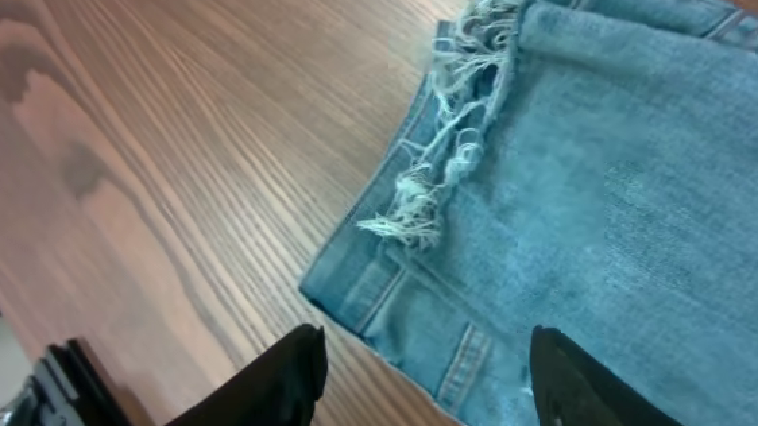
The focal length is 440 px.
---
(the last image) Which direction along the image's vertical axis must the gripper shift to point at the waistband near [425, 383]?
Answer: down
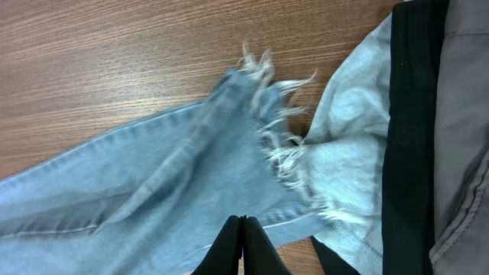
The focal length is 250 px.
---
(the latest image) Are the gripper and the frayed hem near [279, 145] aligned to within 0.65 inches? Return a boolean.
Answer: false
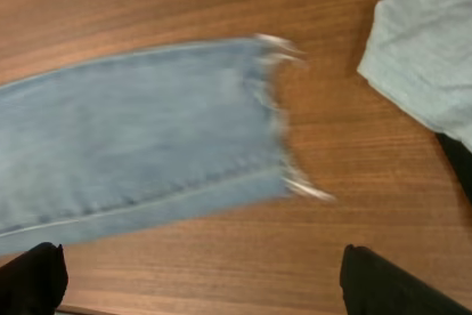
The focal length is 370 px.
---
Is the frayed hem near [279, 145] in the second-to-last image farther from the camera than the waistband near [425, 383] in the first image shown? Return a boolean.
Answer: false
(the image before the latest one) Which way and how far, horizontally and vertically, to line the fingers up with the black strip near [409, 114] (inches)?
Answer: right 4.0 inches and up 0.8 inches
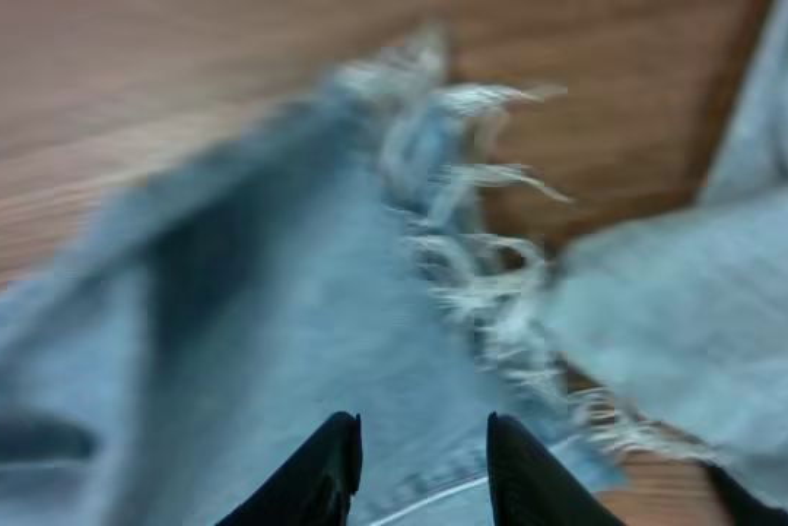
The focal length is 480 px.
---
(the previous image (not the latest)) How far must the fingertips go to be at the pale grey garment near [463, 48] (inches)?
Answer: about 8.6 inches
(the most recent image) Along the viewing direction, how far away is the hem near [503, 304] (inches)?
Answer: about 5.1 inches
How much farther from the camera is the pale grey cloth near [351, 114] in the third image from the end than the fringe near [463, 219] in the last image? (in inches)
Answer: 1.4 inches
